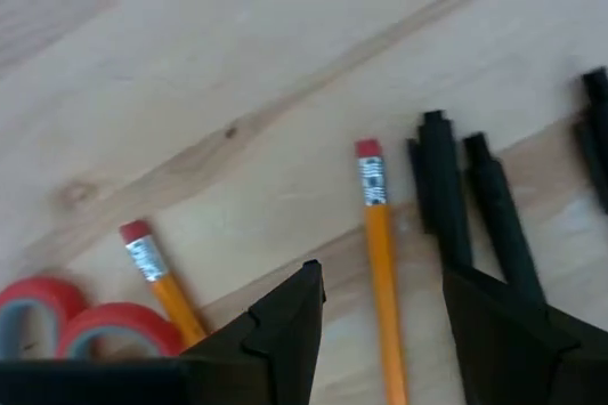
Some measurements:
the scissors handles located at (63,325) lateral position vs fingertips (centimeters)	left: 9.6
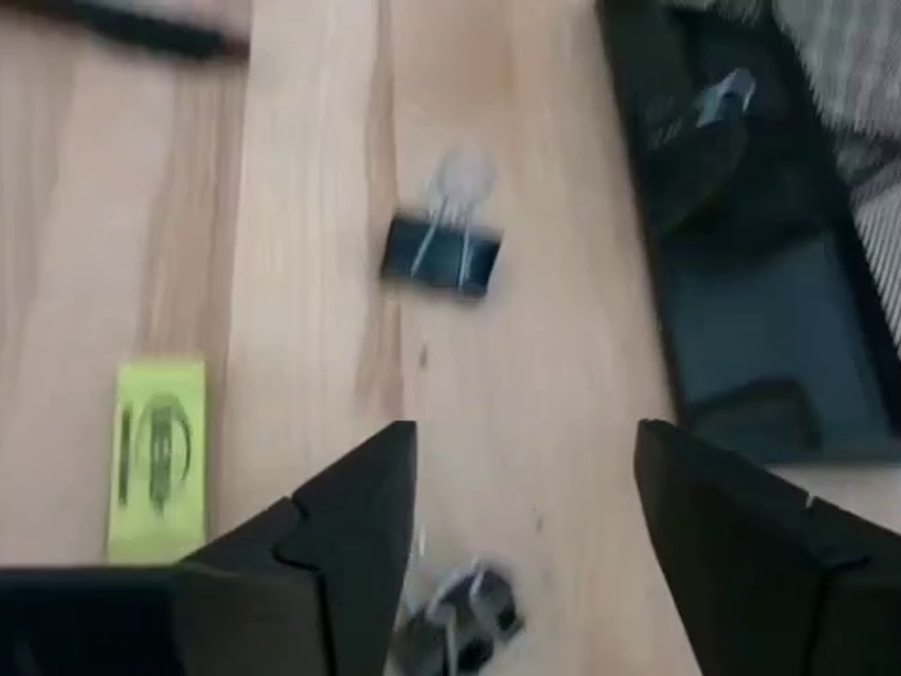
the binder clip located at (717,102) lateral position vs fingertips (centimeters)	right: 7.0
